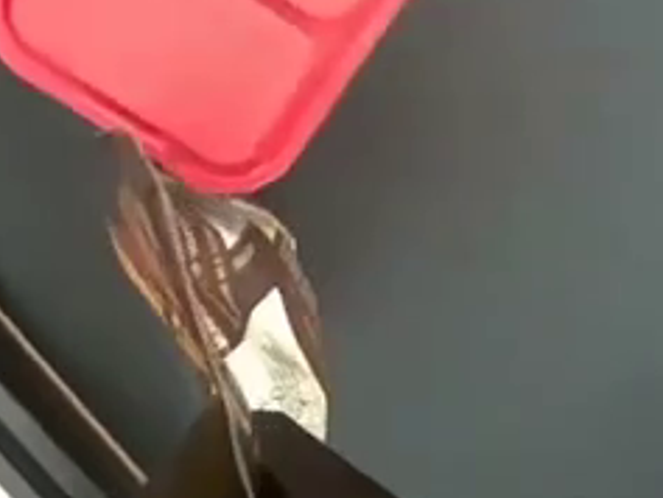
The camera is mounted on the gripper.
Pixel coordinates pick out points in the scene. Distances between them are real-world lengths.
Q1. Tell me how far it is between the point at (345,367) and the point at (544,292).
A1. 48 millimetres

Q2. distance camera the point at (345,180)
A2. 206 millimetres

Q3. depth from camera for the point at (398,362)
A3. 220 millimetres

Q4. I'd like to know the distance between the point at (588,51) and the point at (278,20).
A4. 104 millimetres

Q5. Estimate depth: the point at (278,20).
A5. 116 millimetres

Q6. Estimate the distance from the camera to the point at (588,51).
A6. 201 millimetres

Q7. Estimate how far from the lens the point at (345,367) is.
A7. 220 millimetres

